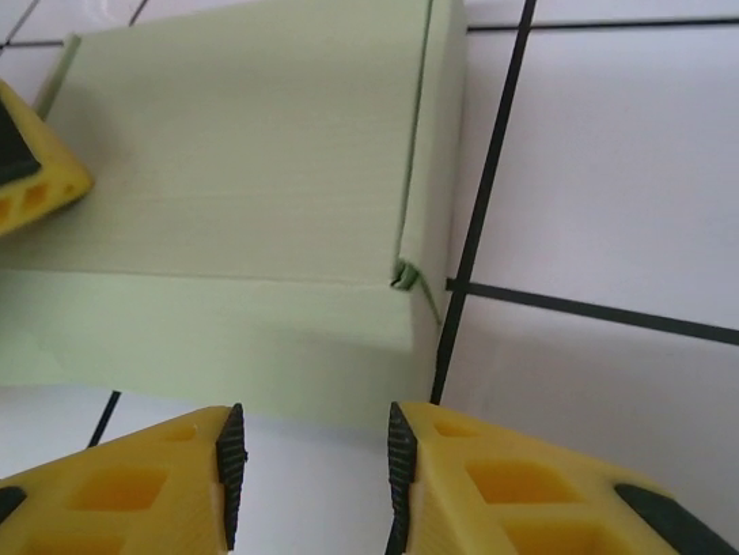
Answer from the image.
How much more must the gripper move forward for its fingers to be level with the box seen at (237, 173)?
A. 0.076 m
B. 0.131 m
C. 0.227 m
A

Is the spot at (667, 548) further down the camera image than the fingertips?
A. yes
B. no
A

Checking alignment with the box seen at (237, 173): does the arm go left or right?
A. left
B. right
A

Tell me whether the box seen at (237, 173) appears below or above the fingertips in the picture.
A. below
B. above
B

